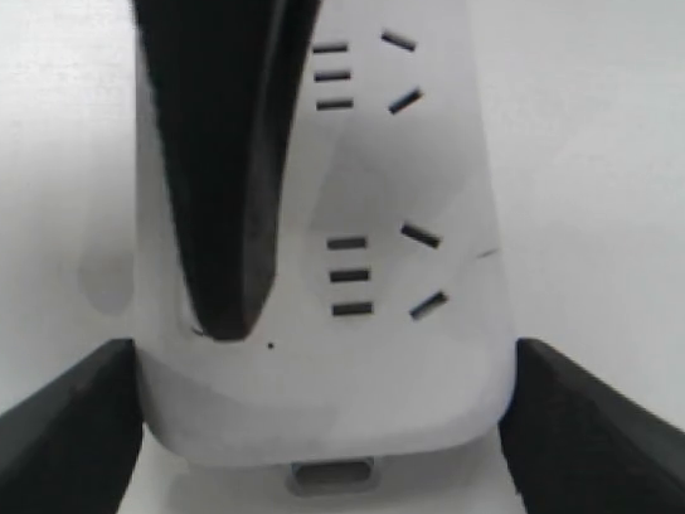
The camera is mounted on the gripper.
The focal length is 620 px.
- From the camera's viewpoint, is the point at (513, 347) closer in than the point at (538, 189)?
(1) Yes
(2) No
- 1
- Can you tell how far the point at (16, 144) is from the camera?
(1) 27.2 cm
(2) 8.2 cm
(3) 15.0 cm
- 3
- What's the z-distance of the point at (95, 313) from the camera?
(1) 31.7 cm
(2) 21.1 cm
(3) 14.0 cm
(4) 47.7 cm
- 3
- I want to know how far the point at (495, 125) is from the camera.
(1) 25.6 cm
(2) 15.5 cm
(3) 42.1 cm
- 2
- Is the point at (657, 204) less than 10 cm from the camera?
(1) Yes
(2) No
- 2
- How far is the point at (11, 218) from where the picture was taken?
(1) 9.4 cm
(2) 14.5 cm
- 2
